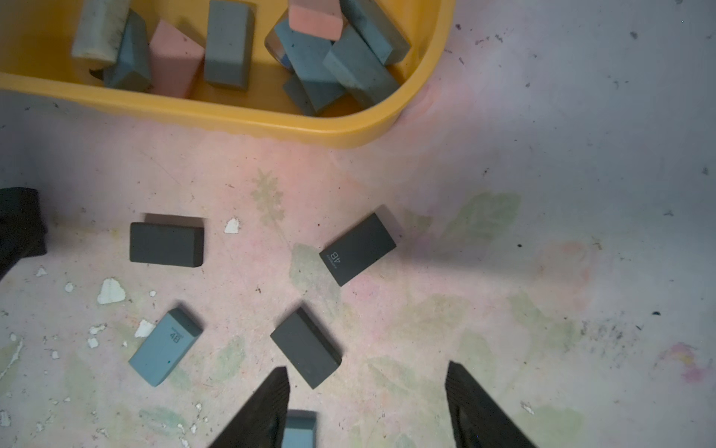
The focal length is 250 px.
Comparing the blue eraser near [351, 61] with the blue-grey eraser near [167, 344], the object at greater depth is the blue-grey eraser.
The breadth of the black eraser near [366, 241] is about 25 millimetres.
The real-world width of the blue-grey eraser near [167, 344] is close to 26 millimetres.
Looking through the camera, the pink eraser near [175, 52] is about 153 millimetres away.
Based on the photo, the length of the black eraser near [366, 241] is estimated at 44 millimetres.
